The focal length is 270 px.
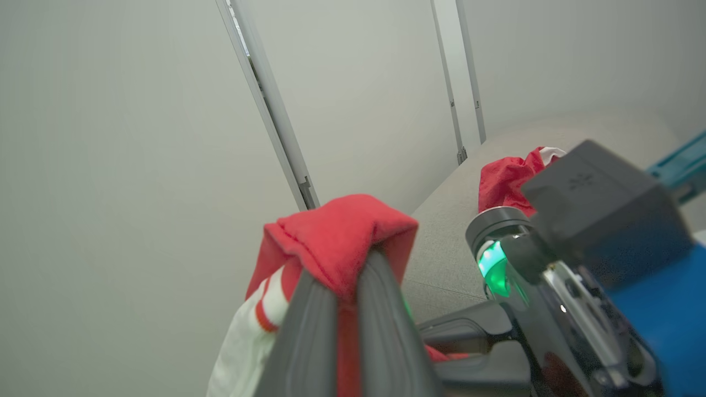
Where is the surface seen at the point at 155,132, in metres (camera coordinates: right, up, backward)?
(-0.382, 0.110, -0.508)

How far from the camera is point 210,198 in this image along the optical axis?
583 millimetres

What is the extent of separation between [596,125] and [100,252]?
1.279 m

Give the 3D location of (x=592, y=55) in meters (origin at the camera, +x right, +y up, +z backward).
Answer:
(0.892, 0.500, -0.955)

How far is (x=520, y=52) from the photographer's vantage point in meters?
1.111

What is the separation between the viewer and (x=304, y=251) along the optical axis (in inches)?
3.04

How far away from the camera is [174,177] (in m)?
0.532

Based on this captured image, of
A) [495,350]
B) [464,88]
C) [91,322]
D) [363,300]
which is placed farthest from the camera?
[464,88]

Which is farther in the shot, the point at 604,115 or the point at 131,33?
the point at 604,115

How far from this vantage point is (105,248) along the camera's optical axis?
0.451 meters

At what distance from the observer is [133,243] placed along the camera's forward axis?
0.480 metres

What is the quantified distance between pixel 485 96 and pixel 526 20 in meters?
0.341

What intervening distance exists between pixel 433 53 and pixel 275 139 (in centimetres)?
103.0

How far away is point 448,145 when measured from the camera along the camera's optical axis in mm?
1465

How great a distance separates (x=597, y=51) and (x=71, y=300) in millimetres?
1615

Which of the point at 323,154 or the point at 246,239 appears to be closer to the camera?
the point at 246,239

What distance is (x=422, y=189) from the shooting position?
1.260 meters

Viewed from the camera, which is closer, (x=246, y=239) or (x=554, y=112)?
(x=246, y=239)

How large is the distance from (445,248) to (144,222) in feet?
1.864

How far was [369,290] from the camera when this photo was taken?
0.215 ft

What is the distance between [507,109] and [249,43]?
1.173m

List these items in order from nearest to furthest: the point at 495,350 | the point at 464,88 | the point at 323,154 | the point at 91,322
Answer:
the point at 495,350 < the point at 91,322 < the point at 323,154 < the point at 464,88

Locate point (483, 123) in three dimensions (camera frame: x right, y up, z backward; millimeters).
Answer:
(678, 342, -1384)
